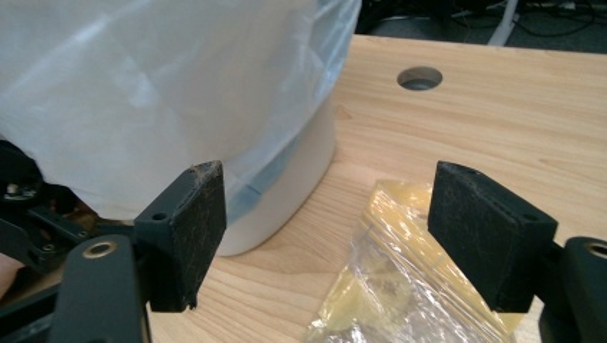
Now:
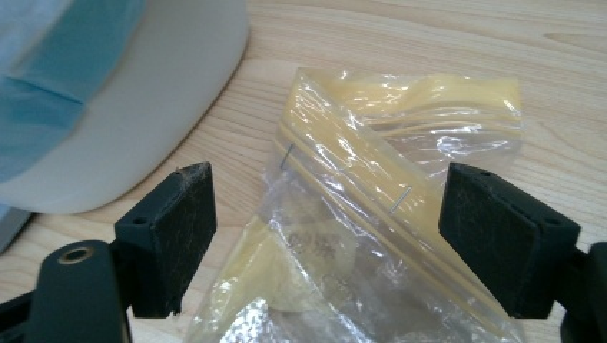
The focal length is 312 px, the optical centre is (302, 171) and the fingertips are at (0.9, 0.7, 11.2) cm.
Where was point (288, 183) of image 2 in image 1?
[367, 247]
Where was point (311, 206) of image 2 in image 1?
[382, 263]
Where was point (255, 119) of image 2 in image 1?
[341, 204]
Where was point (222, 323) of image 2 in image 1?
[326, 330]
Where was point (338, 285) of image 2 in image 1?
[399, 313]
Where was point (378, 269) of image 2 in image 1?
[424, 304]
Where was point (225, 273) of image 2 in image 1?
[328, 300]
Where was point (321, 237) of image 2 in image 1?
[388, 282]
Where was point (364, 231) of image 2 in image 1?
[415, 279]
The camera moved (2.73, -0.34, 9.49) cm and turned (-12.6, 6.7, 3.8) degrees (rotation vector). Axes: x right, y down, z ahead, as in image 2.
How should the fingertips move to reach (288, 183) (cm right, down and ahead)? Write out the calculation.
Match in image 1: (367, 247)
Lens distortion: small
Without the rotation = (367, 247) rotated by (12.6, -6.7, -3.8) degrees = (331, 173)
Disparity in x = 331 − 288 = 43 px
Pixels from centre = 331 − 302 = 29 px
Depth = (focal length × move right − pixels from centre × move ahead) ÷ disparity = (312 × 2.73 − 29 × 9.49) ÷ 43 = (851.76 − 275.21) ÷ 43 = 576.55 ÷ 43 = 13.4 cm
Right of the camera = (x − centre x) × depth ÷ focal length = (288 − 302) × 13.4 ÷ 312 = -0.6 cm
Down from the camera = (y − centre y) × depth ÷ focal length = (183 − 171) × 13.4 ÷ 312 = 0.5 cm
Offset = (right, down, depth) − fingertips = (-0.6, 0.5, 13.4) − (0.9, 0.7, 11.2) = (-1.5, -0.2, 2.2) cm
Between the fingers? no
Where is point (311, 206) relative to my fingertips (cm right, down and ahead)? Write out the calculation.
Match in image 1: (382, 263)
Lens distortion: small
Without the rotation = (382, 263) rotated by (12.6, -6.7, -3.8) degrees = (345, 187)
Disparity in x = 345 − 311 = 34 px
Pixels from centre = 345 − 302 = 43 px
Depth = (focal length × move right − pixels from centre × move ahead) ÷ disparity = (312 × 2.73 − 43 × 9.49) ÷ 34 = (851.76 − 408.07) ÷ 34 = 443.69 ÷ 34 = 13.0 cm
Right of the camera = (x − centre x) × depth ÷ focal length = (311 − 302) × 13.0 ÷ 312 = 0.4 cm
Down from the camera = (y − centre y) × depth ÷ focal length = (206 − 171) × 13.0 ÷ 312 = 1.5 cm
Offset = (right, down, depth) − fingertips = (0.4, 1.5, 13.0) − (0.9, 0.7, 11.2) = (-0.5, 0.8, 1.8) cm
Between the fingers? no
